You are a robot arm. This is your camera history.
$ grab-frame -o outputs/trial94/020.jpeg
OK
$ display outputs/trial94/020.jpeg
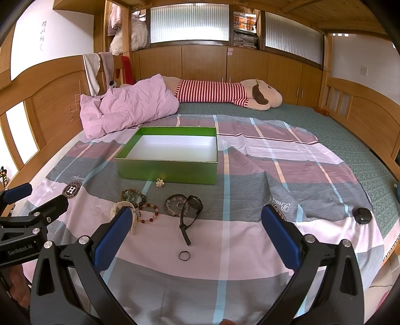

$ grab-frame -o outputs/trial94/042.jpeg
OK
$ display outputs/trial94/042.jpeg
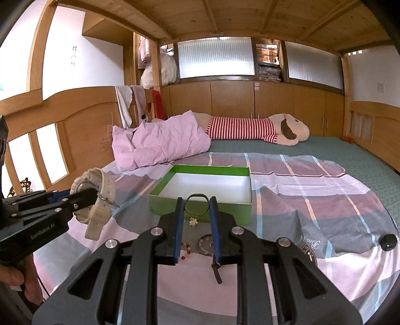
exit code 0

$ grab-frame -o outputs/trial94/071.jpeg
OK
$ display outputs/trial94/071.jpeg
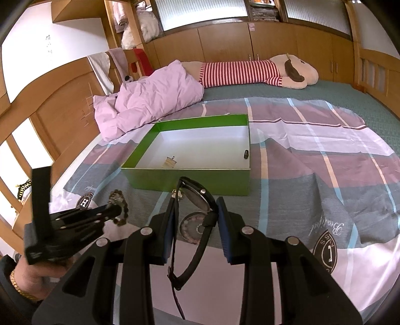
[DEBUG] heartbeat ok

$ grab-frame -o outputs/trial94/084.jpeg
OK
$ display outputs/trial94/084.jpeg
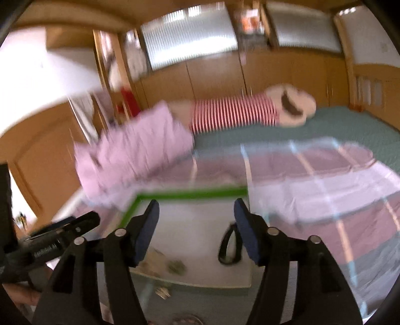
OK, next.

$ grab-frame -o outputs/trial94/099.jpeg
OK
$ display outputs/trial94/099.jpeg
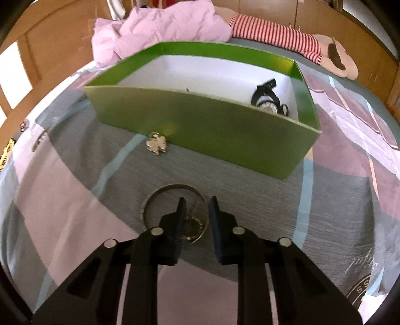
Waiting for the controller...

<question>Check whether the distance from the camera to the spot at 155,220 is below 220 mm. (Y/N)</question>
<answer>Y</answer>
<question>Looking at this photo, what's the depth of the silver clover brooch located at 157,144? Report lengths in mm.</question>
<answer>162 mm</answer>
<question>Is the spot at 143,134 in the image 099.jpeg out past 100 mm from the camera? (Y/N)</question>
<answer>Y</answer>
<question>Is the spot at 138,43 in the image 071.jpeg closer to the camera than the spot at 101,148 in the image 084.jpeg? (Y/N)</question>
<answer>N</answer>
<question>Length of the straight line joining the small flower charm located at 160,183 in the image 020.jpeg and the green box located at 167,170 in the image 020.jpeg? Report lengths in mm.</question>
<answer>41 mm</answer>
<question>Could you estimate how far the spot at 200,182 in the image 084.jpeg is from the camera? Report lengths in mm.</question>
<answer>478 mm</answer>
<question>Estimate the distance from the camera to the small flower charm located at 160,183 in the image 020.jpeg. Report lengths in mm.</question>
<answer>388 mm</answer>
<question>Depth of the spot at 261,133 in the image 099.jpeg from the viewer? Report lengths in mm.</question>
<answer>110 mm</answer>
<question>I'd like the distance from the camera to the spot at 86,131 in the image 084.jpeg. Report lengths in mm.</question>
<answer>621 mm</answer>
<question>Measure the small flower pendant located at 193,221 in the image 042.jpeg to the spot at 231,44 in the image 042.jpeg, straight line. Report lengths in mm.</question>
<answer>1464 mm</answer>
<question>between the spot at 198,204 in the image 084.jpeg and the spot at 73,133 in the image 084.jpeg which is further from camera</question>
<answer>The spot at 73,133 in the image 084.jpeg</answer>
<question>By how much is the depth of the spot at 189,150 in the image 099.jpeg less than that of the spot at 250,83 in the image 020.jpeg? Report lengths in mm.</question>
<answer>840 mm</answer>
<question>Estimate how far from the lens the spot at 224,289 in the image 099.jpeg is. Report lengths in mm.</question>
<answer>89 mm</answer>
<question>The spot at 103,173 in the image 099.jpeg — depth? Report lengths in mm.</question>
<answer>153 mm</answer>
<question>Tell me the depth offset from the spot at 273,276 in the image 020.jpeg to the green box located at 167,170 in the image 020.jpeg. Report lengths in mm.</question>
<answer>182 mm</answer>
